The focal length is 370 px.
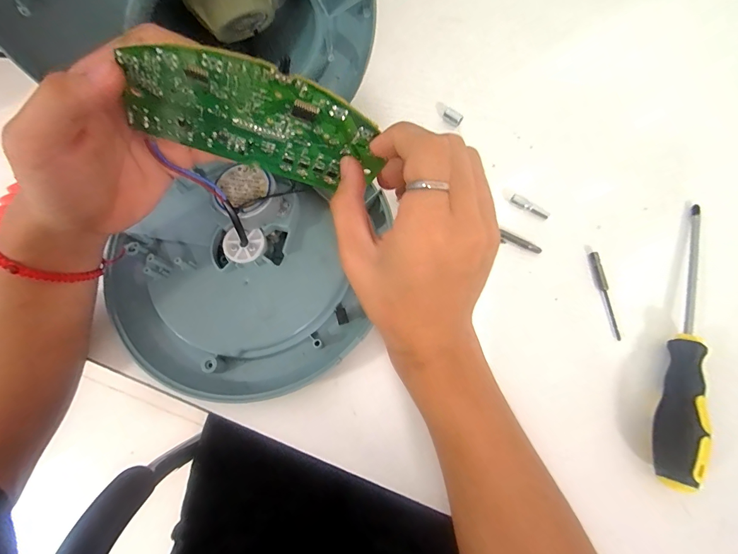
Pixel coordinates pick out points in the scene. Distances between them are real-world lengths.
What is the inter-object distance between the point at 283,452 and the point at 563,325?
38.3cm

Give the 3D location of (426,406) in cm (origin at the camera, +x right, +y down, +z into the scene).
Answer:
(3.5, 7.8, 22.3)

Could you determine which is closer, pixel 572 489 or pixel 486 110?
pixel 572 489

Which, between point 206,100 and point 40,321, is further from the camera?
point 40,321

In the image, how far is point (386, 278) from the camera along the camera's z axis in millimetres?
201

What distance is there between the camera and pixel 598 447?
0.270 m

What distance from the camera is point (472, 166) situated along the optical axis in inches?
7.71

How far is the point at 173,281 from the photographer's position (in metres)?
0.303

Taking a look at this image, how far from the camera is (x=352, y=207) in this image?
212 millimetres

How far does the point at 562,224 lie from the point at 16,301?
413 millimetres

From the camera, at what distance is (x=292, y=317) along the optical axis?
29.2cm

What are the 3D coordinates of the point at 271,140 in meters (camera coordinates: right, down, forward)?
(-0.057, -0.080, 0.214)

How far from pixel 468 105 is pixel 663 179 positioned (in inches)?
7.36

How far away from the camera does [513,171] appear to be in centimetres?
34.1

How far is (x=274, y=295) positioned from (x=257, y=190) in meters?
0.083

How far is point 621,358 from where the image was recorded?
0.287 metres

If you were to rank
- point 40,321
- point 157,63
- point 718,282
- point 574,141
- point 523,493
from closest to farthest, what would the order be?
point 157,63 < point 523,493 < point 40,321 < point 718,282 < point 574,141

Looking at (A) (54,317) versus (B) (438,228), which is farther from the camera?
(A) (54,317)

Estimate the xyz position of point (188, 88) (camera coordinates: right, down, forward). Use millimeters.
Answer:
(-90, -94, 183)

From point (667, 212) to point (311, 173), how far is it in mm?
304

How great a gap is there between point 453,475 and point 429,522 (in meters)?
0.228

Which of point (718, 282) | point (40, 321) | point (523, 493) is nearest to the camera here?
point (523, 493)

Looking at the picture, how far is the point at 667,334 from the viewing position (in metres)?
0.288
